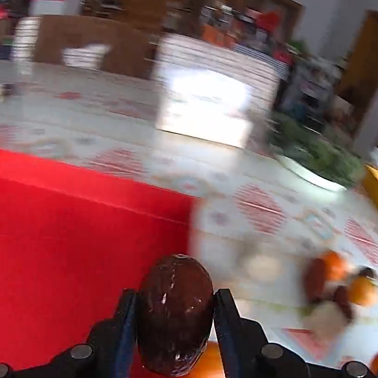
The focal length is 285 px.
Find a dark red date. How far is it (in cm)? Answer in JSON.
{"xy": [174, 320], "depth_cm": 10.0}
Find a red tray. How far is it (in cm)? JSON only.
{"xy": [3, 263], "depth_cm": 19.4}
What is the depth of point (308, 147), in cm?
44.5
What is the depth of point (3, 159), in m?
0.246
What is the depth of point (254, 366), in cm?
7.4
